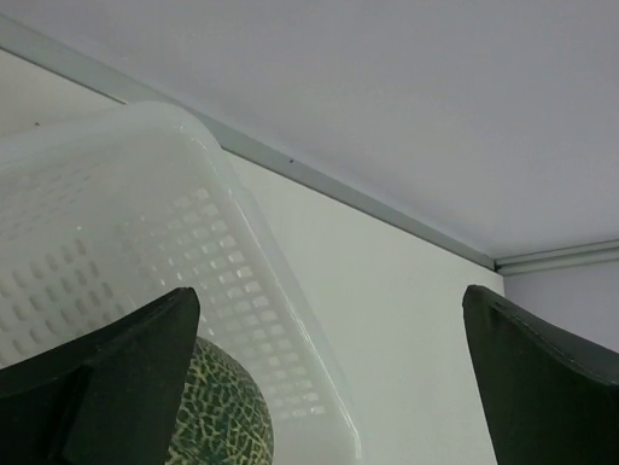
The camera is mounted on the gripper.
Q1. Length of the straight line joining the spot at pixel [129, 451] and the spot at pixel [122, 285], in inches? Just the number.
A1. 8.4

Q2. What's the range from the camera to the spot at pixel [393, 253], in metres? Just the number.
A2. 0.572

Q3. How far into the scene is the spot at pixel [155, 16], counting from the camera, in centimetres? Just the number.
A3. 29.1

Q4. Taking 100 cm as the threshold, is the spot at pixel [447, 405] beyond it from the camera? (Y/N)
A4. N

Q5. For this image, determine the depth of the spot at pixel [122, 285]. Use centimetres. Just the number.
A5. 30.1

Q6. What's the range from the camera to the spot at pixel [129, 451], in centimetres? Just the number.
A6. 10.2

